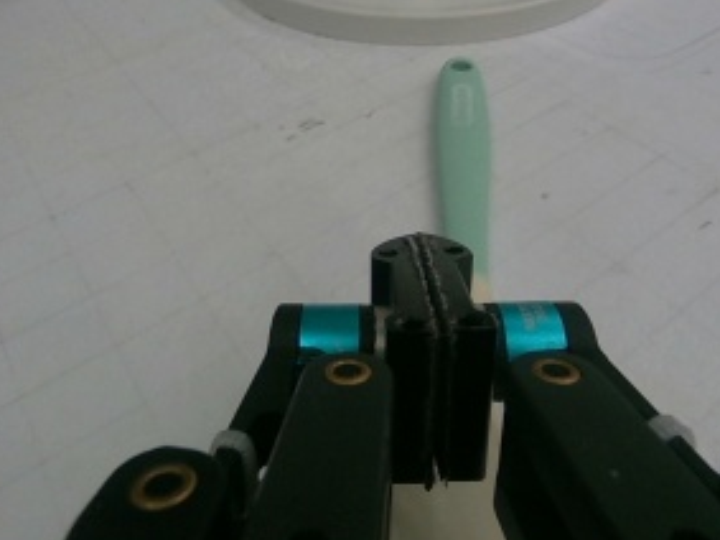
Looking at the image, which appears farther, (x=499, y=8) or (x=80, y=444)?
(x=499, y=8)

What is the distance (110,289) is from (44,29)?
17.4 centimetres

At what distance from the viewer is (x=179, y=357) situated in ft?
0.447

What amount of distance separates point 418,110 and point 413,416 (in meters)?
0.144

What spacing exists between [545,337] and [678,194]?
113mm

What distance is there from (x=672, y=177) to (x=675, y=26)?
102 mm

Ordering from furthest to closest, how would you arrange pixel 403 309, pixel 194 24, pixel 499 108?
pixel 194 24 > pixel 499 108 > pixel 403 309

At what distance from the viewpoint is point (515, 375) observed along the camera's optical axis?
0.234 ft

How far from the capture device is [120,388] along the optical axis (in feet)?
0.432

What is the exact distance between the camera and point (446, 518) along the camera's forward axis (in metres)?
0.107

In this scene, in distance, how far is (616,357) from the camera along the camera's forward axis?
131 millimetres

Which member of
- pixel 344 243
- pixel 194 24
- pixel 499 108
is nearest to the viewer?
pixel 344 243

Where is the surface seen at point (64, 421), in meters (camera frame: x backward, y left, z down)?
(-0.127, 0.068, 0.035)

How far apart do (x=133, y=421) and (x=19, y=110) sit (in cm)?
15.1

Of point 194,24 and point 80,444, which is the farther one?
point 194,24

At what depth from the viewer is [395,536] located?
10.8 centimetres

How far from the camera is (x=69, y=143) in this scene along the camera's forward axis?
0.642 ft

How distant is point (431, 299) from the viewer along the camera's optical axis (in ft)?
0.284

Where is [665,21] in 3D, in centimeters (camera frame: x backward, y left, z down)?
(-23.5, -13.2, -10.7)

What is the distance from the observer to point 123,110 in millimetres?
208

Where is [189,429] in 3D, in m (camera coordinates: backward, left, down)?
(-0.124, 0.038, 0.036)

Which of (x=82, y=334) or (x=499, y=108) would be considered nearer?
(x=82, y=334)

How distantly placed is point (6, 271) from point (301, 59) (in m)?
0.135
